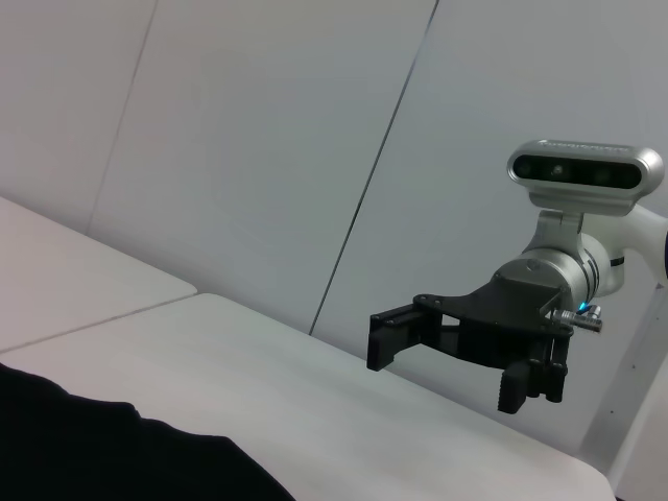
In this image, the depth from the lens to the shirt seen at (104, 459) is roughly 17.5 in.
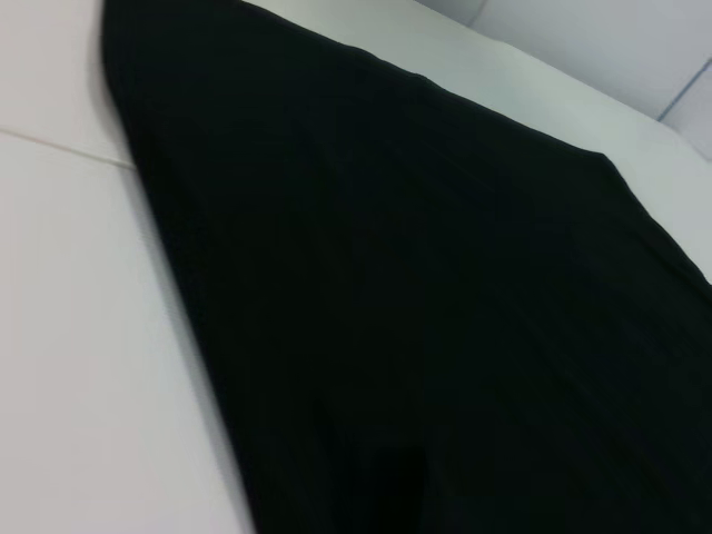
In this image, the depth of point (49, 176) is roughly 11.1 in.
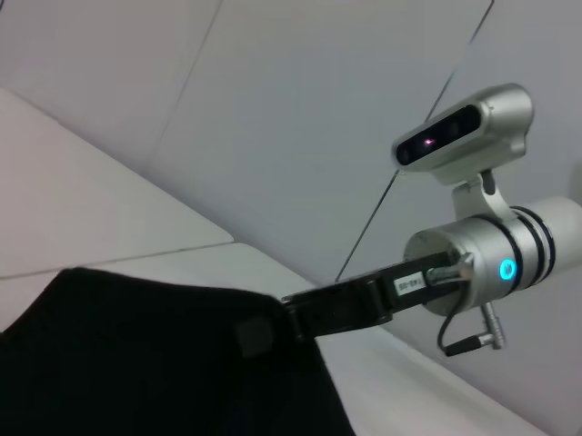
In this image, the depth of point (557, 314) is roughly 29.9 in.
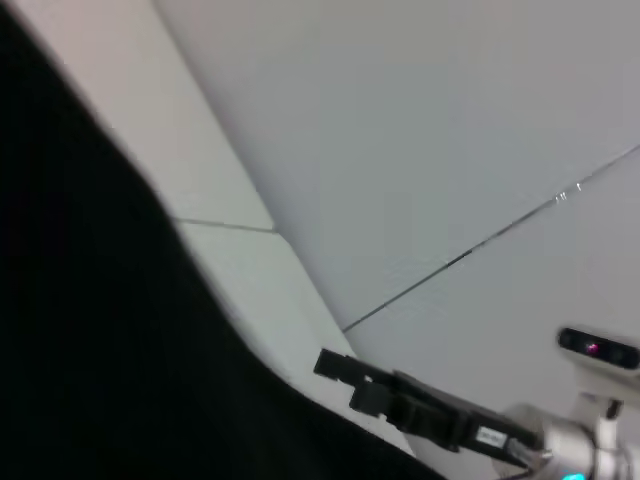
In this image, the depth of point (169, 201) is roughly 24.0 in.
